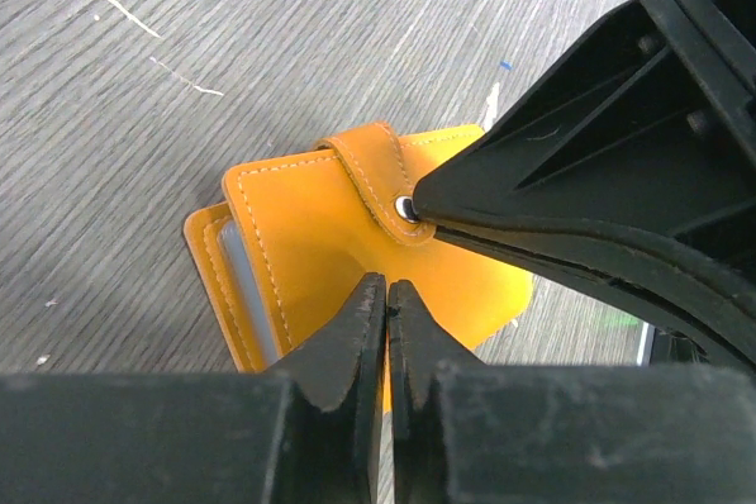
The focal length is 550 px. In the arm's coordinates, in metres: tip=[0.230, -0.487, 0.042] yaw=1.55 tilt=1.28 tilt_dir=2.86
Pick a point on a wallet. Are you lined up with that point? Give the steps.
Wallet: pixel (321, 232)
Where the gripper would land, going straight down: (384, 288)
Gap right in the image ~ -0.019 m
Gap up in the image ~ 0.013 m
Image right, in the arm's axes = (cos(yaw), sin(yaw)) = (cos(1.55), sin(1.55)) = (0.021, 1.000)
Image up, in the arm's axes = (-sin(yaw), cos(yaw)) = (-1.000, 0.021)
Move = gap right * image right + gap up * image up = -0.019 * (0.021, 1.000) + 0.013 * (-1.000, 0.021) = (-0.013, -0.019) m
New position = tip + move = (0.230, -0.487) + (-0.013, -0.019) = (0.217, -0.506) m
Length of the move = sqrt((-0.013)**2 + (-0.019)**2) = 0.023 m
Lined up (within 0.02 m)? 0.023 >= 0.02, so no
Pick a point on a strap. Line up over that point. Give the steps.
Strap: pixel (365, 146)
Where the gripper would land, going straight down: (384, 288)
Gap right in the image ~ -0.007 m
Gap up in the image ~ 0.041 m
Image right, in the arm's axes = (cos(yaw), sin(yaw)) = (cos(1.55), sin(1.55)) = (0.021, 1.000)
Image up, in the arm's axes = (-sin(yaw), cos(yaw)) = (-1.000, 0.021)
Move = gap right * image right + gap up * image up = -0.007 * (0.021, 1.000) + 0.041 * (-1.000, 0.021) = (-0.041, -0.006) m
New position = tip + move = (0.230, -0.487) + (-0.041, -0.006) = (0.189, -0.493) m
Length of the move = sqrt((-0.041)**2 + (-0.006)**2) = 0.041 m
Already lined up (within 0.02 m)? 0.041 >= 0.02, so no
